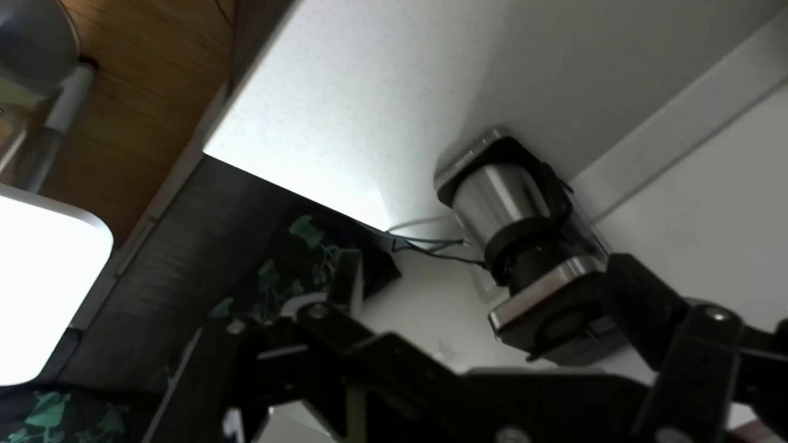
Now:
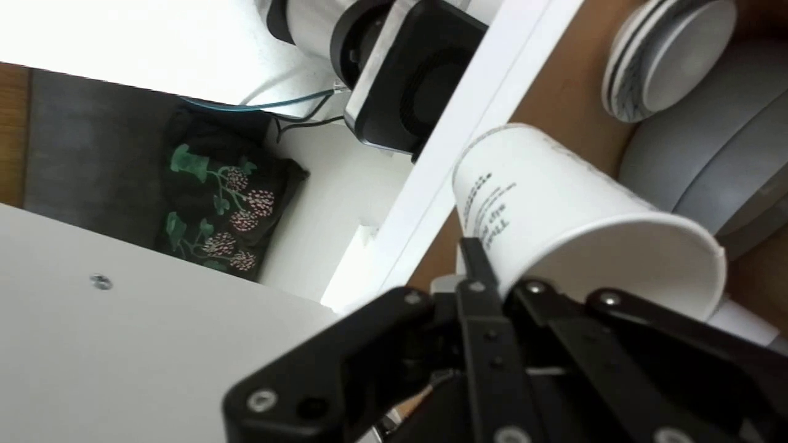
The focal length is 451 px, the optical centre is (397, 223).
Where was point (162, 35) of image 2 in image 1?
[357, 176]
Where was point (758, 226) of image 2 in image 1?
out of view
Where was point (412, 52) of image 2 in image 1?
[565, 298]
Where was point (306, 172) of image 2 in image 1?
[399, 273]
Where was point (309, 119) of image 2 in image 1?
[430, 251]
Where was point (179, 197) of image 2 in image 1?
[283, 251]
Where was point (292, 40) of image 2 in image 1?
[451, 205]
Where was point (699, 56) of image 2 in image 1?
out of view
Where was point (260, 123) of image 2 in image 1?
hidden
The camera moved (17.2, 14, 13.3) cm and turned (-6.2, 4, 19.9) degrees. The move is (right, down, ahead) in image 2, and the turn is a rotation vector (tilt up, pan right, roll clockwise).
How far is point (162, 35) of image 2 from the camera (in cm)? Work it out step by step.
Match in image 1: (357, 176)
Lens distortion: small
Without the rotation = (357, 176) rotated by (6.2, -4, -19.9) degrees = (302, 149)
Parallax in x = 302 - 162 = 140 px
Pixels from centre = 302 - 397 = -95 px
Depth = (focal length * move right - pixels from centre * move ahead) / parallax = (451 * 17.2 - (-95) * 13.3) / 140 = (7757.2 - (-1263.5)) / 140 = 9020.7 / 140 = 64.4 cm
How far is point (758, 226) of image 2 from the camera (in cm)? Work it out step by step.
Match in image 1: out of view, so can't triangulate
Depth: about 37.0 cm
